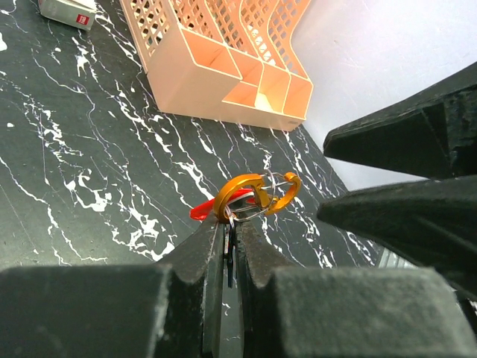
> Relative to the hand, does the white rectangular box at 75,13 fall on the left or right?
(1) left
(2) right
1
